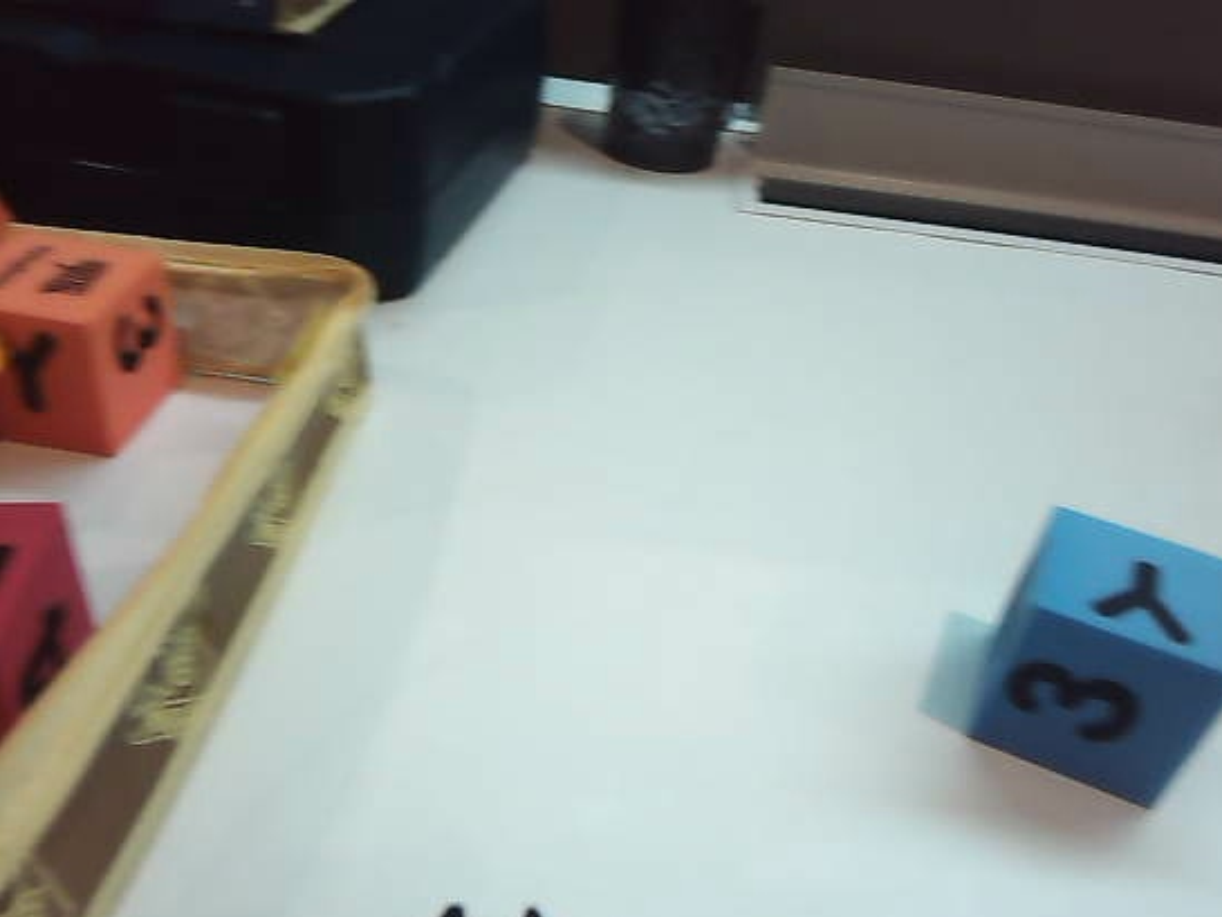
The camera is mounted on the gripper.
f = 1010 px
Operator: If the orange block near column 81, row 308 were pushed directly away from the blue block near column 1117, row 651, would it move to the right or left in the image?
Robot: Left
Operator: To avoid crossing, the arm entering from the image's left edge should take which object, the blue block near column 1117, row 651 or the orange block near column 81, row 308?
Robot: The orange block
